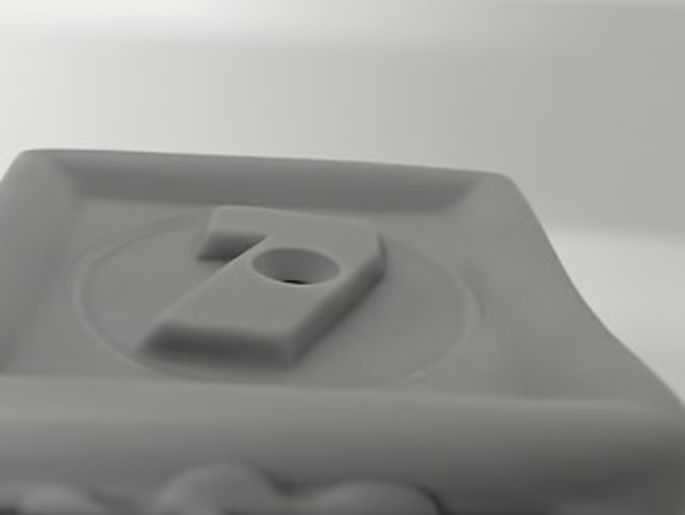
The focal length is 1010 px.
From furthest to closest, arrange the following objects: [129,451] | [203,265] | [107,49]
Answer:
[107,49] > [203,265] > [129,451]

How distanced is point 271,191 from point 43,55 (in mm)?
155

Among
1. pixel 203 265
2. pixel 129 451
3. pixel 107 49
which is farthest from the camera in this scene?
pixel 107 49

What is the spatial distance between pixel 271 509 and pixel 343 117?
7.29 inches

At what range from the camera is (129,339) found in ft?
0.26

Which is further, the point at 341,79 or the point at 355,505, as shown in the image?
the point at 341,79

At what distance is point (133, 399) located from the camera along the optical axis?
0.228 feet

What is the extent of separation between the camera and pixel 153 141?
24.8 cm

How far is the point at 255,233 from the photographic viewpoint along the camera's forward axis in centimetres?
9.5

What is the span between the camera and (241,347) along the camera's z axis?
0.259ft

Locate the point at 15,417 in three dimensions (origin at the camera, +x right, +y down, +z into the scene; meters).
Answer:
(-0.022, 0.011, 0.068)

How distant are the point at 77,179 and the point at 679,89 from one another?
187mm

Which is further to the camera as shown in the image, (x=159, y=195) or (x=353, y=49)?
(x=353, y=49)

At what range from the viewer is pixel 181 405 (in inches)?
2.75

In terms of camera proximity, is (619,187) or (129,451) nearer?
(129,451)

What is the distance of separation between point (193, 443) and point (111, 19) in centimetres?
18.7

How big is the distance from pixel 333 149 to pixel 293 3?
3.8 centimetres

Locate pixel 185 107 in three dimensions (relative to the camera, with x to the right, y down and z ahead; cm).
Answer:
(-3.9, -3.7, 24.6)

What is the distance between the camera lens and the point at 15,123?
0.24 m

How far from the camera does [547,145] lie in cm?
25.4

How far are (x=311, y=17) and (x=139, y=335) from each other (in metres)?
0.17

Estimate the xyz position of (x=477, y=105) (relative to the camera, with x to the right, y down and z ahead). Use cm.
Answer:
(3.3, -3.7, 24.9)

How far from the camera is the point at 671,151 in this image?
25.6 cm
